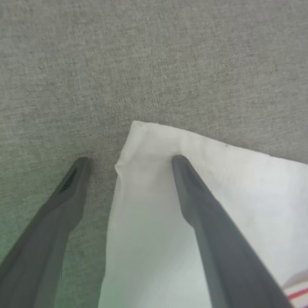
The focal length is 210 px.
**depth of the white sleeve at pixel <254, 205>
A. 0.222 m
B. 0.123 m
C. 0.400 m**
B.

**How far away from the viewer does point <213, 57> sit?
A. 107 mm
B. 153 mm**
A.

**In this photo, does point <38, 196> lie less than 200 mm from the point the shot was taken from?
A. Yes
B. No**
A.

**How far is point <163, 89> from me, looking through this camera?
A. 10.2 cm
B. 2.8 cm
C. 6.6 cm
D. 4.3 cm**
A.

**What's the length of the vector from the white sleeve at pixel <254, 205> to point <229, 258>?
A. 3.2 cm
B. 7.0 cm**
B.

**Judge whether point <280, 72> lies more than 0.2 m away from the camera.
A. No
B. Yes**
A.

